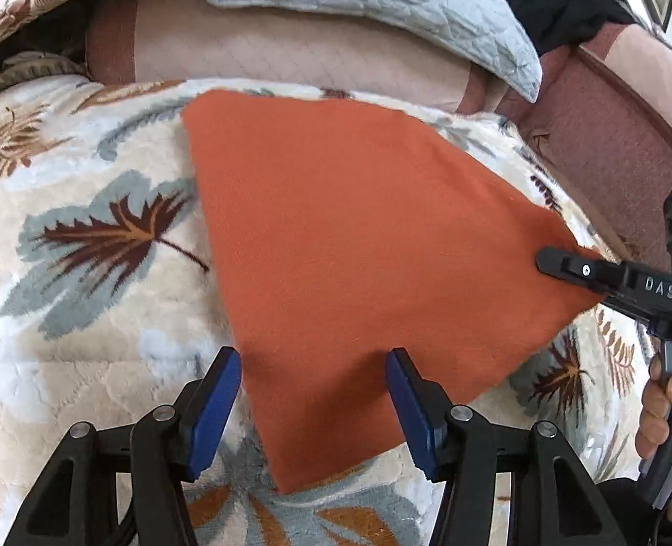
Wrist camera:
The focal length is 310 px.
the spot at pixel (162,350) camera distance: 12.2 cm.
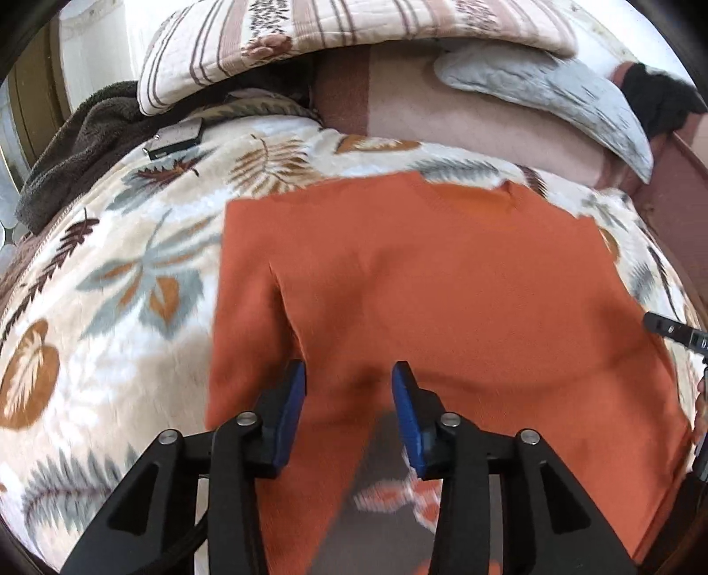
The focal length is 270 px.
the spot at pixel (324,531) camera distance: 10.2 cm.
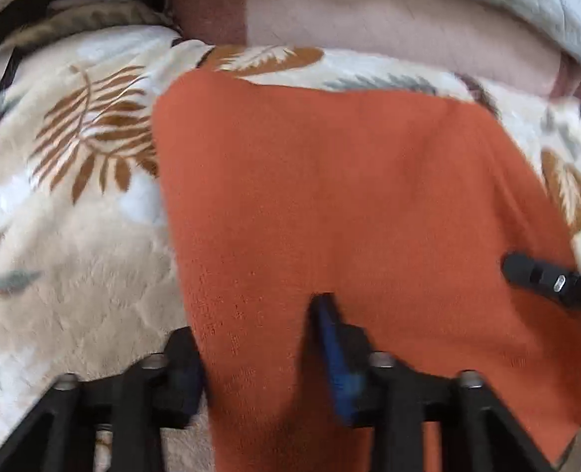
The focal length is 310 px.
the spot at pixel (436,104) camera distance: 19.2 cm.
